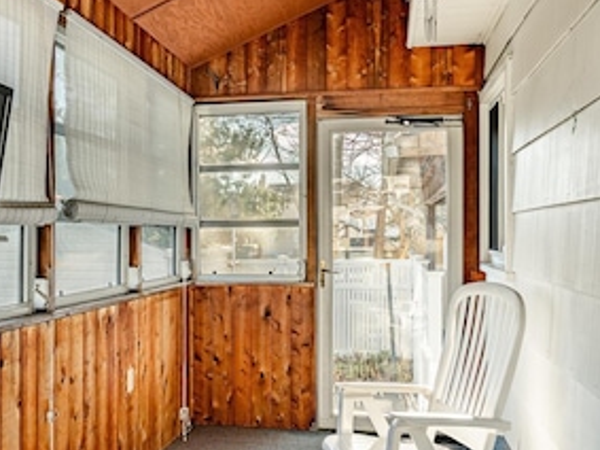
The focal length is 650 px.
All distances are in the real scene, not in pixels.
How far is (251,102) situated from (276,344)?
5.32 ft

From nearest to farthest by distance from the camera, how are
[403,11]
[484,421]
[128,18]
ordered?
[484,421], [128,18], [403,11]

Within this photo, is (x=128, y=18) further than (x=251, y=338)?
No

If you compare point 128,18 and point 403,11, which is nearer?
point 128,18

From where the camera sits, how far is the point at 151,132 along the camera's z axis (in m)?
3.50

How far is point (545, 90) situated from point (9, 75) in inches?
75.6

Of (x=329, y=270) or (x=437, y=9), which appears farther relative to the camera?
(x=329, y=270)

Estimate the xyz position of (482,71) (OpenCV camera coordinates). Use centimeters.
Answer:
(111, -94, 418)

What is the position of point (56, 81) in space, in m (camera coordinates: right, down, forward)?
(-1.00, -0.58, 2.59)

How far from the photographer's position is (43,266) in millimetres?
2510

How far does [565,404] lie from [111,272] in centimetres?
219

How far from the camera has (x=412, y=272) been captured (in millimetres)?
4274

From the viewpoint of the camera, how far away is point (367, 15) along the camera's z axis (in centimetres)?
425

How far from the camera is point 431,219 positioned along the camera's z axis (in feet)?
14.0

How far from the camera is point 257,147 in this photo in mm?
4375

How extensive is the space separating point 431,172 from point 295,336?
1378 mm

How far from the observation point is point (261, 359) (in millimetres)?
4284

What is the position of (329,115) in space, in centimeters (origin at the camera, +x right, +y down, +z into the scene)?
(18, -71, 430)

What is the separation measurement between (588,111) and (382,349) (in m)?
2.58

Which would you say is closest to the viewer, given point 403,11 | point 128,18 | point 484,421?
point 484,421

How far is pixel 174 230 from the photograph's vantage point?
166 inches

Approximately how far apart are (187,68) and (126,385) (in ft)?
7.01

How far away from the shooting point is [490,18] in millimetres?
3662
